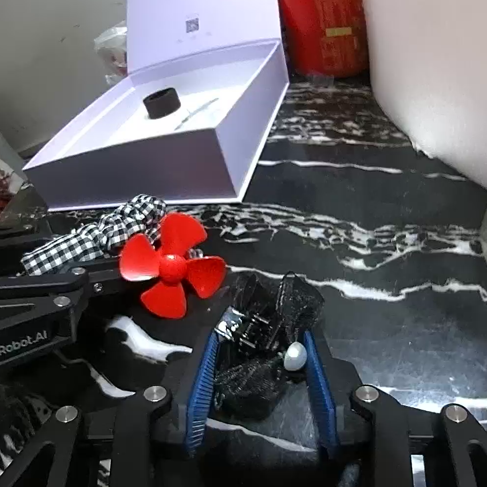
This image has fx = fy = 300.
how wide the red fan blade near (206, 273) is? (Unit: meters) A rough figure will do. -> approx. 0.02 m
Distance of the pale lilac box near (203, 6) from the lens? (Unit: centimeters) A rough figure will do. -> approx. 28 cm
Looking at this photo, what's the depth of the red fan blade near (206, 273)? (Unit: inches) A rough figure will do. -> approx. 6 in
